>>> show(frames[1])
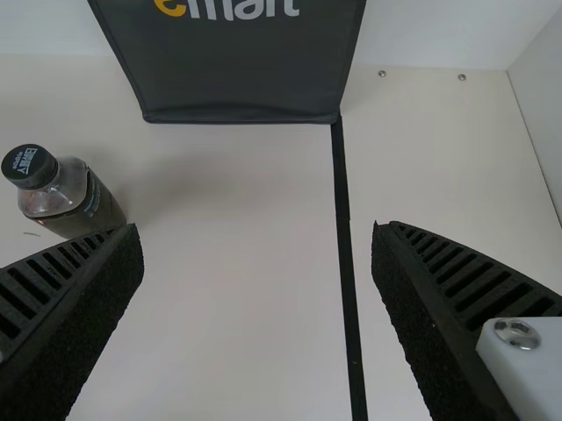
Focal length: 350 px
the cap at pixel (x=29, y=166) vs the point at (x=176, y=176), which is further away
The point at (x=176, y=176).

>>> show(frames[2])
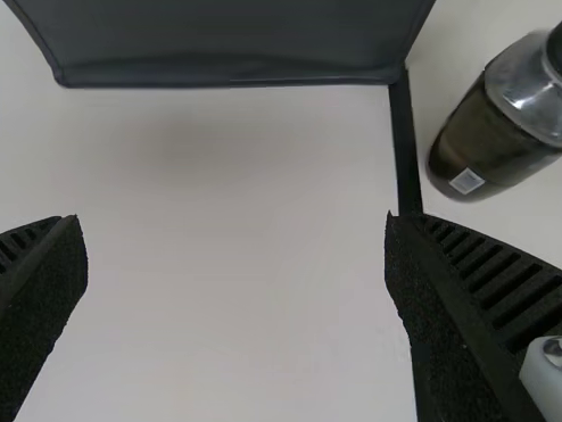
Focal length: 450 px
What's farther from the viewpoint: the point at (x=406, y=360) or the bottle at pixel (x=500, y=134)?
The point at (x=406, y=360).

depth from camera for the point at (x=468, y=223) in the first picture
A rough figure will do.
477 millimeters.

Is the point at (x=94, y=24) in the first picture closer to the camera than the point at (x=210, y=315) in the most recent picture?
No.

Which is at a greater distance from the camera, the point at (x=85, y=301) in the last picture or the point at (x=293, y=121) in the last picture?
The point at (x=293, y=121) in the last picture.

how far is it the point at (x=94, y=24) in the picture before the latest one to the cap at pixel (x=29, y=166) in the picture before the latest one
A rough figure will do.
339 millimeters.

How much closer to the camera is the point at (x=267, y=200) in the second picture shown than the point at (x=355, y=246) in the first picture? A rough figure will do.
106 millimeters.

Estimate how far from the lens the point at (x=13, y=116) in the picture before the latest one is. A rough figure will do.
518 millimeters.

